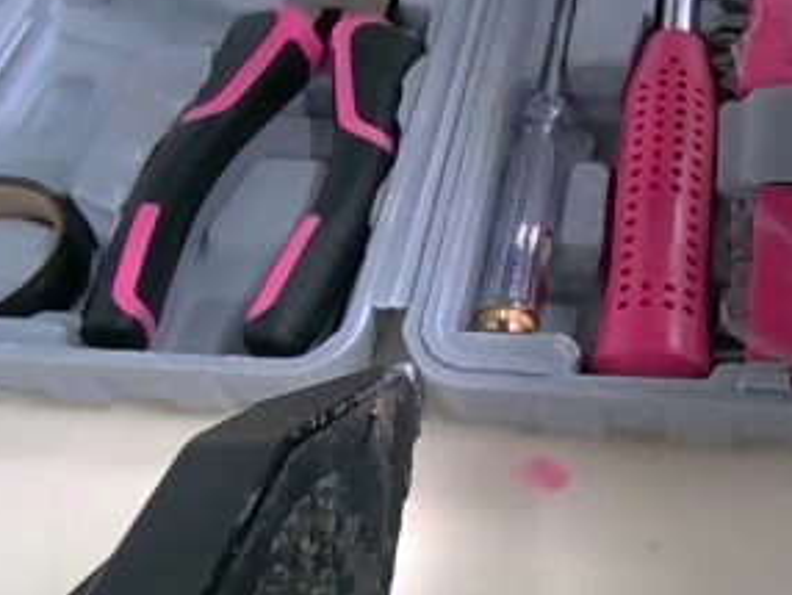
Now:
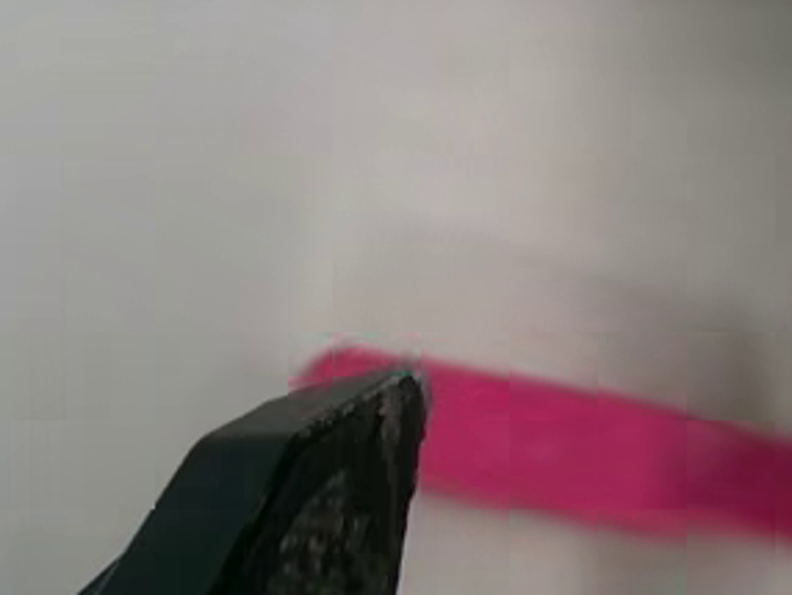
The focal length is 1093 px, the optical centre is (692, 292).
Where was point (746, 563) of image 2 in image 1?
out of view
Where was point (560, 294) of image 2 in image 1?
out of view
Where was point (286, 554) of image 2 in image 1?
on the gripper
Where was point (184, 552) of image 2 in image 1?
on the gripper
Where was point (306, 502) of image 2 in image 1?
on the gripper
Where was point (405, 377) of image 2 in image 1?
on the gripper
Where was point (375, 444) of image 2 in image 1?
on the gripper
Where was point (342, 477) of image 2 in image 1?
on the gripper
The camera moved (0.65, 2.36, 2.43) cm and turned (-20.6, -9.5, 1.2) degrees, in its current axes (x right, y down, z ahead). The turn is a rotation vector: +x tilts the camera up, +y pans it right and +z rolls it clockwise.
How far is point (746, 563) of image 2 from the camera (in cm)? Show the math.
Same point in image 1: out of view, so can't triangulate
Estimated depth ≈ 15.8 cm
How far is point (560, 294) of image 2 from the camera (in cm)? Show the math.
Same point in image 1: out of view, so can't triangulate
Estimated depth ≈ 17.2 cm
